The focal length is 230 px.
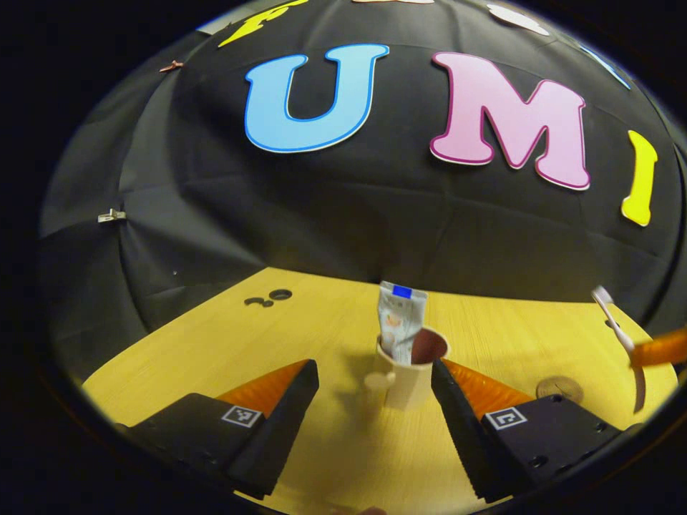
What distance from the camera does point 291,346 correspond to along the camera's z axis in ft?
1.06

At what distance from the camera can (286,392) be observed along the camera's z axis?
0.326ft

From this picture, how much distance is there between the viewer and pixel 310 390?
0.13m

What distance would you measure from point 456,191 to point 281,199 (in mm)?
370

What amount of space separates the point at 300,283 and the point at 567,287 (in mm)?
664

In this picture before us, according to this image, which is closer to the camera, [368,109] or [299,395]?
[299,395]

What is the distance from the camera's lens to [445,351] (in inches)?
7.55

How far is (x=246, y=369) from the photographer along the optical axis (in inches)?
10.50

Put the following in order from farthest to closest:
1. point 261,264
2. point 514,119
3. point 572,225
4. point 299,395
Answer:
1. point 261,264
2. point 572,225
3. point 514,119
4. point 299,395

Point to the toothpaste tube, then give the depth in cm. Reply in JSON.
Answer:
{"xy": [401, 322], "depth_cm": 19.7}

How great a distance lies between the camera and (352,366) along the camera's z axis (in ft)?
0.93

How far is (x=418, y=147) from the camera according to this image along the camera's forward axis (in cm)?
35.3

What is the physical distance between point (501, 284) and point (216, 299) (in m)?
0.64

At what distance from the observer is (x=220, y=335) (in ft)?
1.09

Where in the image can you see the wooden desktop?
(320, 458)

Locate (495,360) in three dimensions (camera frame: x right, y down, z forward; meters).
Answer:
(0.224, 0.180, 0.257)

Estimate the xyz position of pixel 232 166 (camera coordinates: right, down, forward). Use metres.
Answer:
(-0.284, -0.255, 0.485)

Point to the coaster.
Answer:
(559,389)

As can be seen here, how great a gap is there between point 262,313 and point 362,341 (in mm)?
203

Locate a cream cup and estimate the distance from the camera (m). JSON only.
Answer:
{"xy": [411, 380], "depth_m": 0.165}

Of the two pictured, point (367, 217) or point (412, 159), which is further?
point (367, 217)

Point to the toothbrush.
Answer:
(612, 318)
